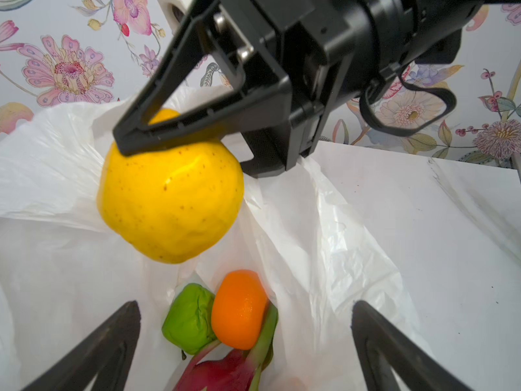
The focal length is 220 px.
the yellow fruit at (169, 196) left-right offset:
3 cm to the left
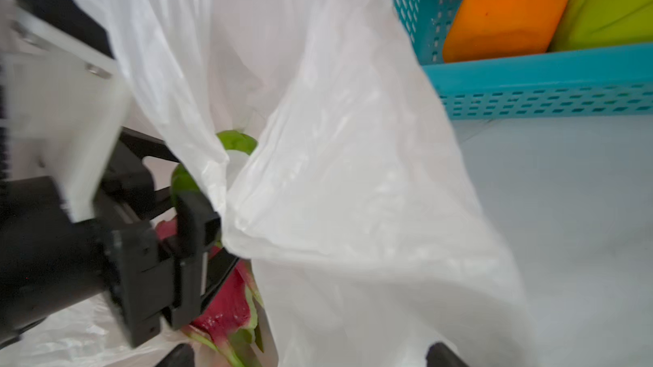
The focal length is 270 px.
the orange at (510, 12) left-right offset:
14 cm to the right
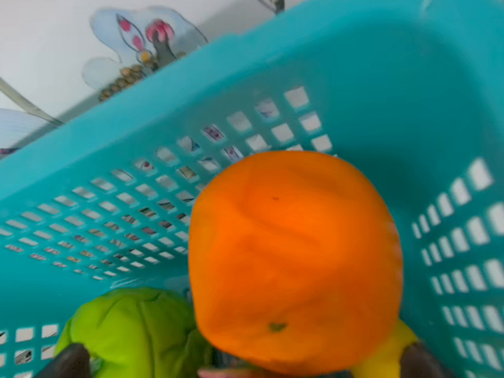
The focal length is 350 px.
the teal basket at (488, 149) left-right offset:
6 cm to the right
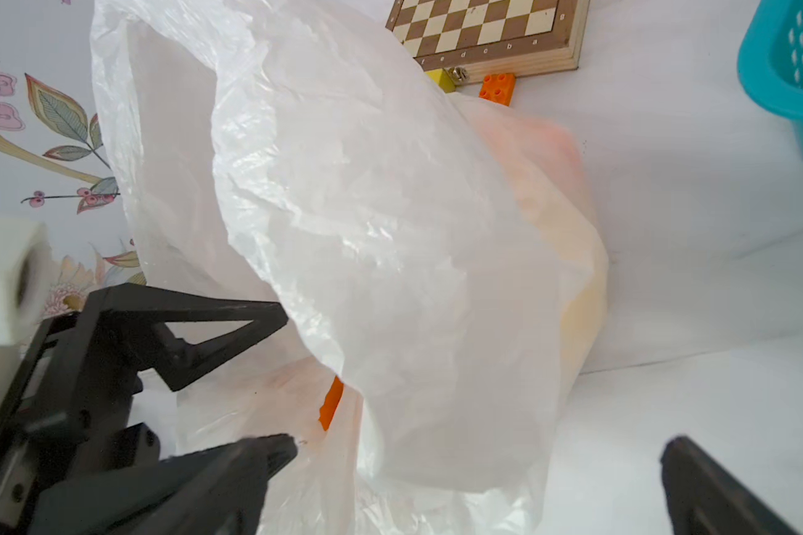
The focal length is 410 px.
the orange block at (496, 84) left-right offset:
4 cm to the right
